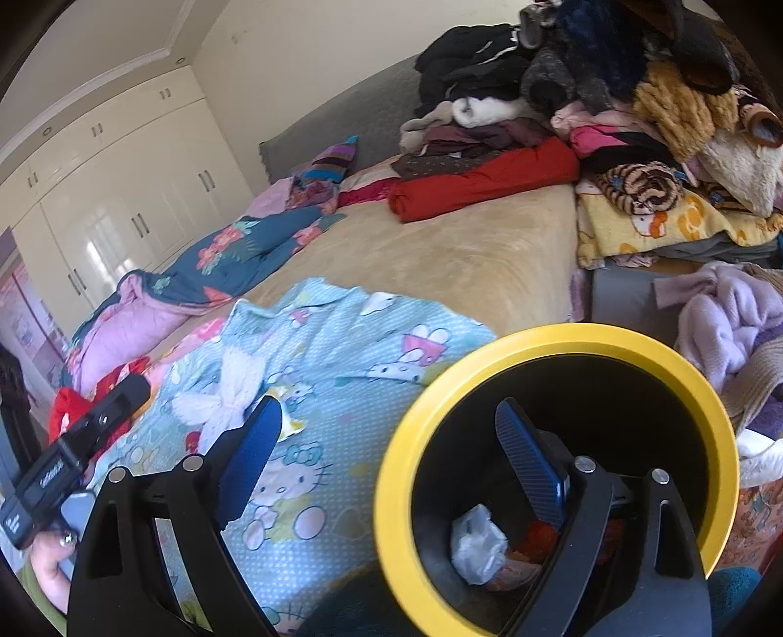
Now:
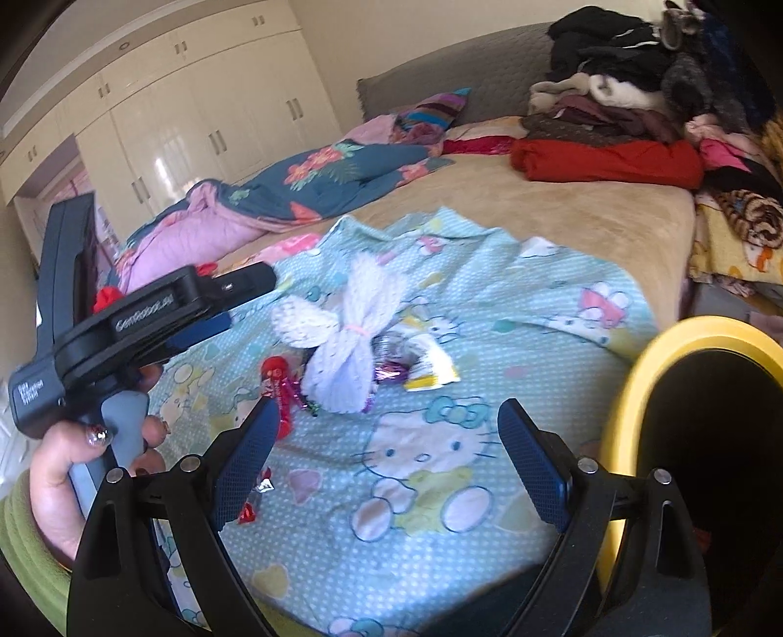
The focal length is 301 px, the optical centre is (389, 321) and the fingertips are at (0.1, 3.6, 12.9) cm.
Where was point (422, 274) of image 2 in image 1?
[291, 346]
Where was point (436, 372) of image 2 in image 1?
[283, 428]
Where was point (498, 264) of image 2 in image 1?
[345, 326]
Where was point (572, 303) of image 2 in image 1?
[395, 349]
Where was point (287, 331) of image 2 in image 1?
[182, 416]
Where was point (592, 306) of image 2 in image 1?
[412, 348]
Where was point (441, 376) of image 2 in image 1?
[284, 430]
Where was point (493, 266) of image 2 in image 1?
[341, 328]
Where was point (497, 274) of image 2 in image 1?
[344, 335]
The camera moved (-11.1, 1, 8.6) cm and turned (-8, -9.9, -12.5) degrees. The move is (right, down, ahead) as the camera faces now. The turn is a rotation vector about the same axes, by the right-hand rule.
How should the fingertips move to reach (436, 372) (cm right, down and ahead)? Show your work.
Same point in image 1: (283, 428)
Lens distortion: too large to triangulate
Depth ≈ 21.7 cm
Right of the camera = (x - centre x) * depth / focal length = (436 - 389) * 21.7 / 301 = 3.4 cm
Down from the camera = (y - centre y) * depth / focal length = (372 - 321) * 21.7 / 301 = 3.7 cm
From the fingertips = (right, down, depth) - fingertips = (3.4, 3.7, 21.7) - (0.1, 3.6, 12.9) = (3.3, 0.1, 8.8) cm
Would closing now pinch that exact spot? no
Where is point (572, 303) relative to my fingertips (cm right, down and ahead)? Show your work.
Same point in image 1: (395, 349)
Lens distortion: too large to triangulate
Depth ≈ 24.6 cm
Right of the camera ≈ 17.3 cm
Down from the camera ≈ -1.8 cm
From the fingertips = (right, down, depth) - fingertips = (17.3, -1.8, 24.6) - (0.1, 3.6, 12.9) = (17.2, -5.4, 11.7) cm
Would closing now pinch that exact spot? no
